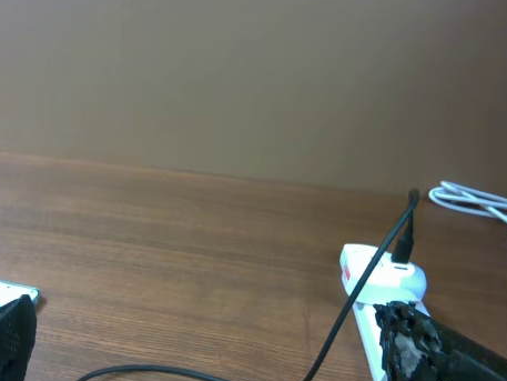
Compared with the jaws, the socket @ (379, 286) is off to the right.
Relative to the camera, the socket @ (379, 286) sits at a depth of 0.329 metres.
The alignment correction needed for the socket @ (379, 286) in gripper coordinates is 0.156 metres right and 0.149 metres down.
